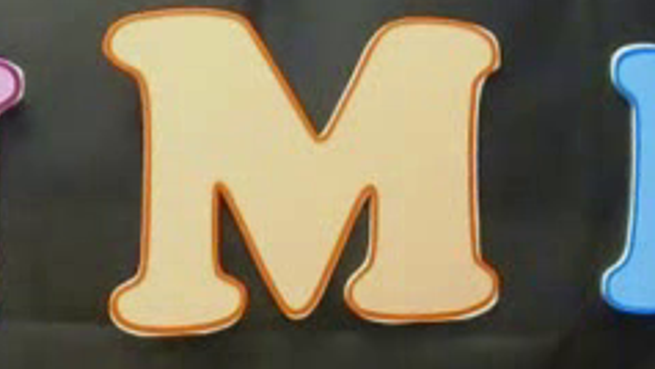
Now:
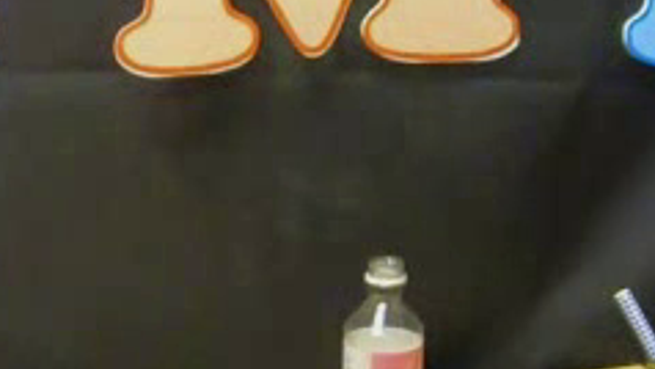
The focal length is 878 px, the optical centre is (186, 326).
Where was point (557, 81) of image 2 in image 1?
[534, 335]
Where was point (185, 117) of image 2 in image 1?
[174, 368]
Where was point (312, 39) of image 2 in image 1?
[297, 302]
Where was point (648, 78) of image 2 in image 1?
[625, 325]
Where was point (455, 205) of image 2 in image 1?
out of view
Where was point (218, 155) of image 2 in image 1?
out of view
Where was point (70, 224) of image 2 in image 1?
out of view
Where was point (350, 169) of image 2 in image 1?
out of view
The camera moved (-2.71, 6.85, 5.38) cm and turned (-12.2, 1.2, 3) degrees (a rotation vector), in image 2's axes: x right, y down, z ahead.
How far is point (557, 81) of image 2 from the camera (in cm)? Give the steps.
Match in image 1: (534, 335)
Lens distortion: too large to triangulate
Depth ~ 69.2 cm
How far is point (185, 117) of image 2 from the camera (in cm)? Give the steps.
Match in image 1: (174, 368)
Lens distortion: too large to triangulate
Depth ~ 69.0 cm
